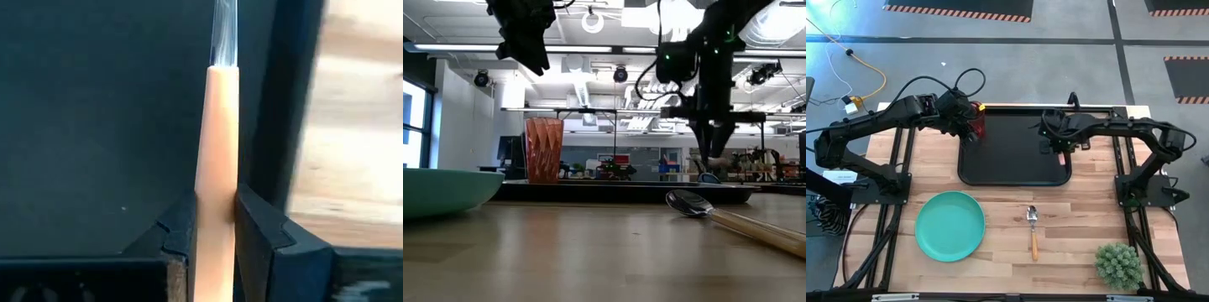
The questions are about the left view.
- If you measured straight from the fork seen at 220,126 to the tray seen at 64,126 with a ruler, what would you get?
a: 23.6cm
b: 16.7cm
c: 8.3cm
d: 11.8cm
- d
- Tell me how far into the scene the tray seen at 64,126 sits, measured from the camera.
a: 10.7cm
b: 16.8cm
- b
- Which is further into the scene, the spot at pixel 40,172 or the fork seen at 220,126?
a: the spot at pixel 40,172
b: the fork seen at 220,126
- a
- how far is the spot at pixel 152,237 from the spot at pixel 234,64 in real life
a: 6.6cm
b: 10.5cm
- a
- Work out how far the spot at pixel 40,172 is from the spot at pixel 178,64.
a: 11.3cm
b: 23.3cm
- a
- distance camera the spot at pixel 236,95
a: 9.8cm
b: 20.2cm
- a
